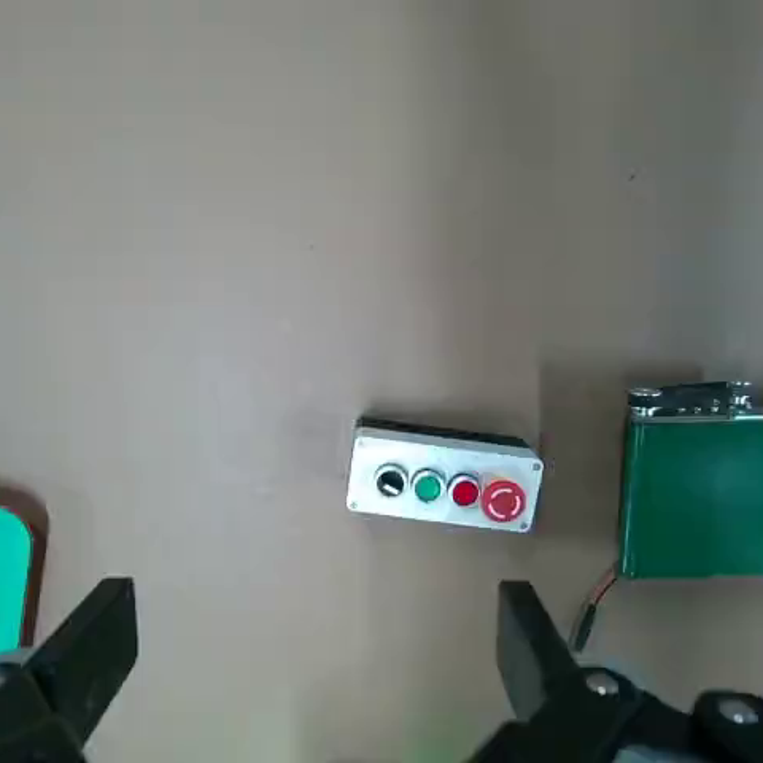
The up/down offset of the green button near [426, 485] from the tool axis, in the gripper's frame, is 3.2 inches down.
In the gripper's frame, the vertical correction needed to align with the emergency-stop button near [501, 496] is 3.5 inches down.
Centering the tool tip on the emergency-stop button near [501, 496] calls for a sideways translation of 5.1 inches to the right.
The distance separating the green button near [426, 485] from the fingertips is 15.7 inches.
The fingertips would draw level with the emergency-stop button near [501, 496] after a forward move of 14.8 inches.
